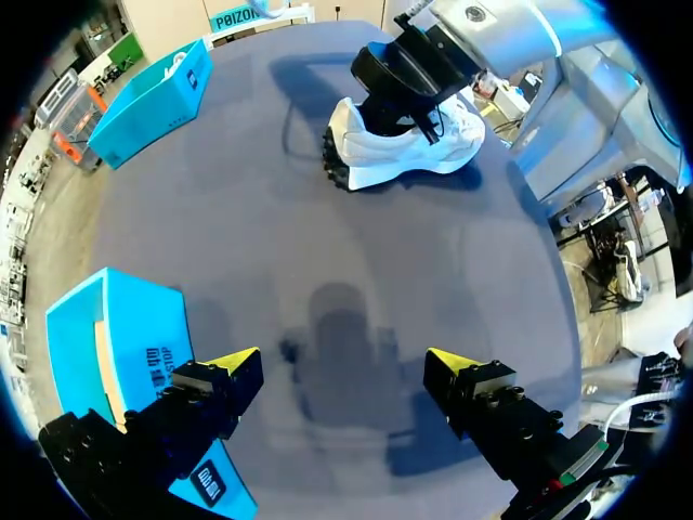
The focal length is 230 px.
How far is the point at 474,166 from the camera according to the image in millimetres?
333

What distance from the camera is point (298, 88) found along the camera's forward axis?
1.257 ft

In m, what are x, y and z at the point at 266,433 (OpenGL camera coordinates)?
(-0.100, -0.216, -0.223)

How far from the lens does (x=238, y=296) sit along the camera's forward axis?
0.883 feet

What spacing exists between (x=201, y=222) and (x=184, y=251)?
5.2cm

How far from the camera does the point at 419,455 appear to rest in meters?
0.22

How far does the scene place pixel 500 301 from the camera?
27.3cm

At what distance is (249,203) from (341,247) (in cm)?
15.1

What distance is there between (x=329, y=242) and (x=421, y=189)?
16.0 cm

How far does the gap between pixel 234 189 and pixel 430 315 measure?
333 mm

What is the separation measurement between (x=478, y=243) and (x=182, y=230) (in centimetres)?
45.1

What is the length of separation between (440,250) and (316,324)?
187 mm

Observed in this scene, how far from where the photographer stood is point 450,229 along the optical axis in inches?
11.76

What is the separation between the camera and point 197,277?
0.27 metres

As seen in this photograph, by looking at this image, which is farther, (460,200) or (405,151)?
(460,200)

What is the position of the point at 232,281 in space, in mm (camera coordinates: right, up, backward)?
(-147, -21, -274)

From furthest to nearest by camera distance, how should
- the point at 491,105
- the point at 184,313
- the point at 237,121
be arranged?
the point at 491,105, the point at 237,121, the point at 184,313

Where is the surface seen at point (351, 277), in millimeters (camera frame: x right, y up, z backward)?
(8, -15, -278)

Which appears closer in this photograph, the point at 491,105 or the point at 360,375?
the point at 360,375

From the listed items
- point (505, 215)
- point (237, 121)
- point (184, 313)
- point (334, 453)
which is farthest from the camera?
point (237, 121)

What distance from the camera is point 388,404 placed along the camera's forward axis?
239 mm

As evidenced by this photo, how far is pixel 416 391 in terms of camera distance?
0.796ft

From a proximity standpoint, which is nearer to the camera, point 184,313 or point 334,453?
point 334,453
